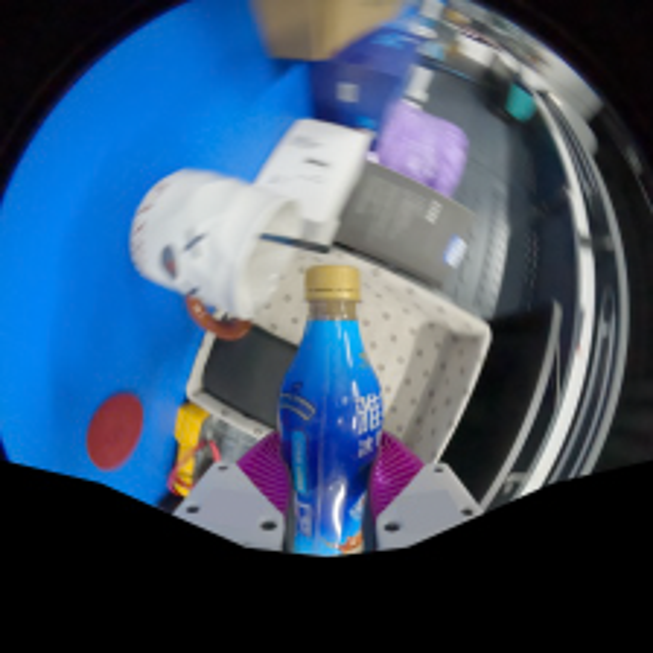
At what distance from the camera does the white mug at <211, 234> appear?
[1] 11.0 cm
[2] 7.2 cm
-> [1] 11.0 cm
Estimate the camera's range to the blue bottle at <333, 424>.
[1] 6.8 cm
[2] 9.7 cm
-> [2] 9.7 cm
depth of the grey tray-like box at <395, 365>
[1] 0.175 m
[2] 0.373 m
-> [2] 0.373 m
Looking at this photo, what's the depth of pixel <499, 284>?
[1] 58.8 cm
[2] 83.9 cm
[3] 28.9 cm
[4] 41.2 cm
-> [1] 58.8 cm
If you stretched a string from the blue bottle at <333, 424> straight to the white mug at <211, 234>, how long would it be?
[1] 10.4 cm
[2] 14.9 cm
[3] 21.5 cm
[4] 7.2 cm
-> [1] 10.4 cm
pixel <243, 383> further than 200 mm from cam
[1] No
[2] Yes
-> [2] Yes
